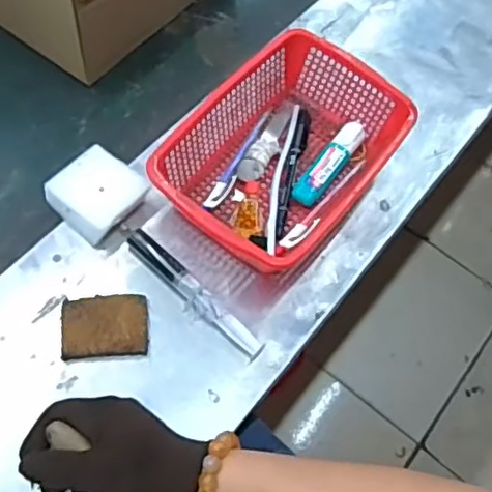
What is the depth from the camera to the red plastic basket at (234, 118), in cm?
58.6
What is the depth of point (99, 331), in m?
0.513
